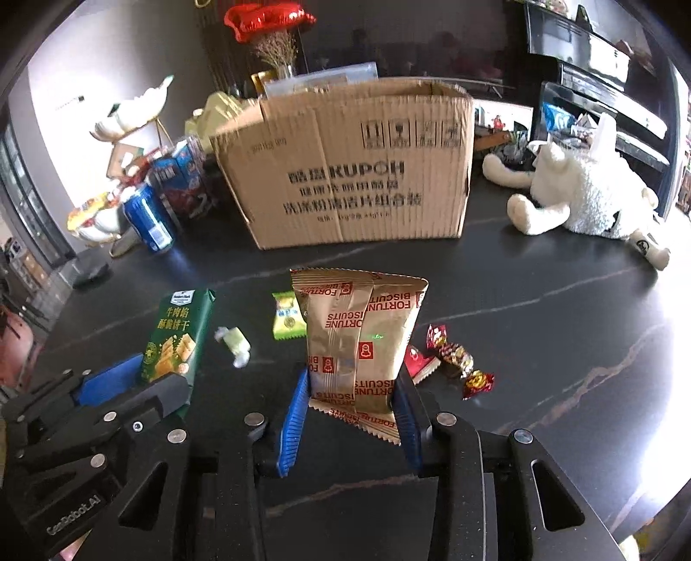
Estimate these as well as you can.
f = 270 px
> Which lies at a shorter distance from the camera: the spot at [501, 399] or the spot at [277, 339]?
The spot at [501, 399].
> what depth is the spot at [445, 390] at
About 17.3 cm.
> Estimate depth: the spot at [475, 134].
About 34.2 cm.
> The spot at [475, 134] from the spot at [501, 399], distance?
About 39.9 cm.
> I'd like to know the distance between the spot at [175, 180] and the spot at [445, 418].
About 45.3 cm.
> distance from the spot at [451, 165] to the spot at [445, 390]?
About 18.2 cm.
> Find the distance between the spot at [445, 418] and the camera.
About 7.5 cm.
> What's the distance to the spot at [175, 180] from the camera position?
About 32.4 cm.
